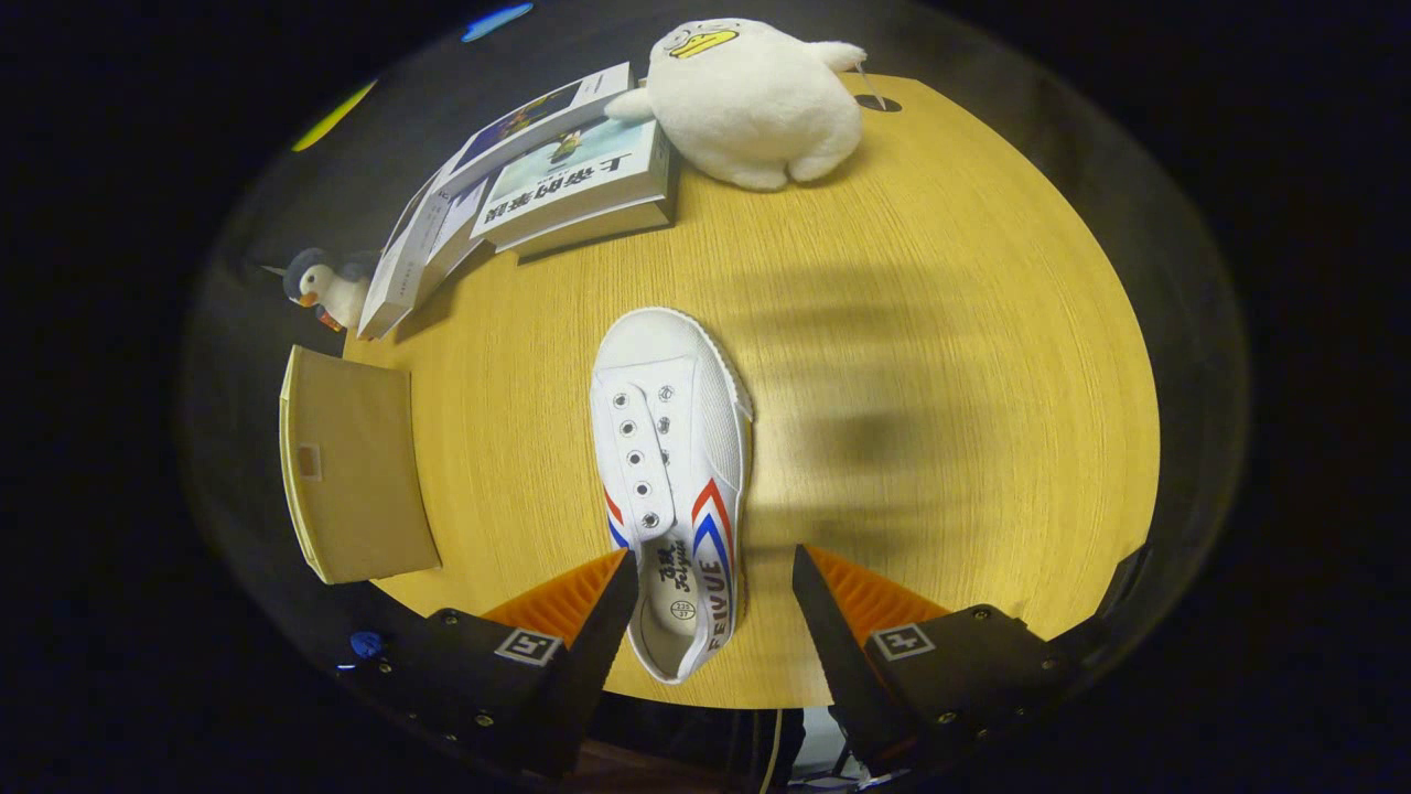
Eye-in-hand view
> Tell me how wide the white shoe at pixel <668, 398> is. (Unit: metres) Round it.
Just about 0.07 metres.
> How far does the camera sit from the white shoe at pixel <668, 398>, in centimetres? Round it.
Looks like 19 centimetres.
